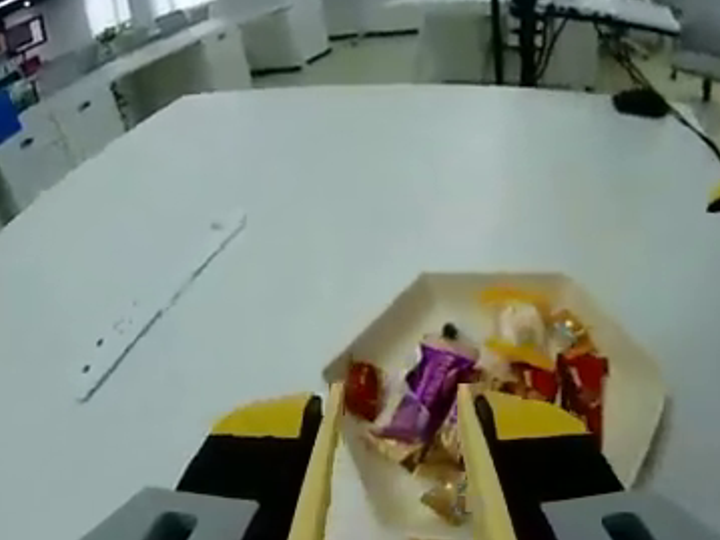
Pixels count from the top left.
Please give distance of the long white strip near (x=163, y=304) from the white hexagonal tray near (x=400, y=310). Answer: About 9.7 inches
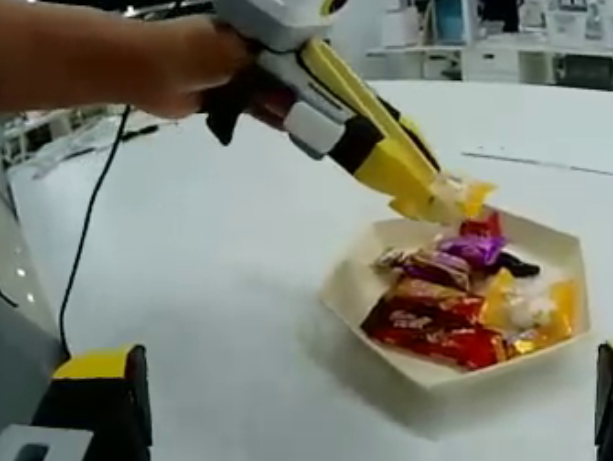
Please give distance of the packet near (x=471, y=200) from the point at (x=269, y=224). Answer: About 11.8 inches
